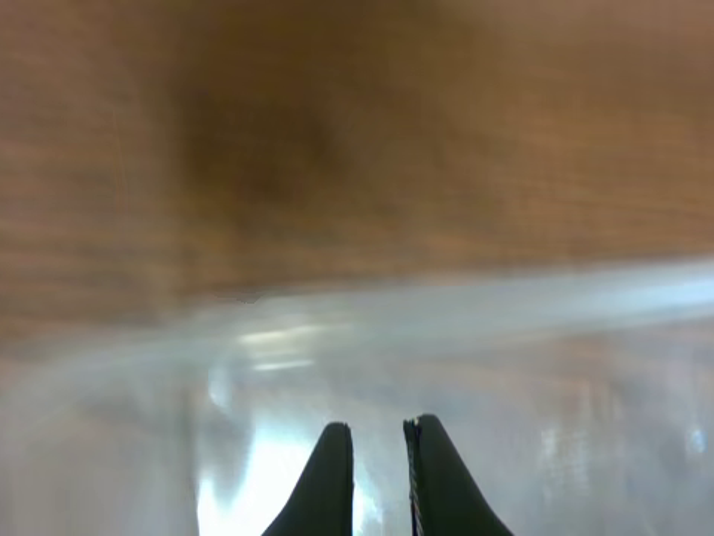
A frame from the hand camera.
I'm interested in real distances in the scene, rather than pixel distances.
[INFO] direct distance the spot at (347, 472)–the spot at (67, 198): 13 cm
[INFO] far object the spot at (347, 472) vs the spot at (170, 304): the spot at (170, 304)
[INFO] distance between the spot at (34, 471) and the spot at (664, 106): 26 cm
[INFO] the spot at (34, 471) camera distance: 16 cm
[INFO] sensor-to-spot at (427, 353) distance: 17 cm
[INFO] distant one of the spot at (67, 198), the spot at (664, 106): the spot at (664, 106)
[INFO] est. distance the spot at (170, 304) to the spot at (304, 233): 5 cm
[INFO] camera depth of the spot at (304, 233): 16 cm
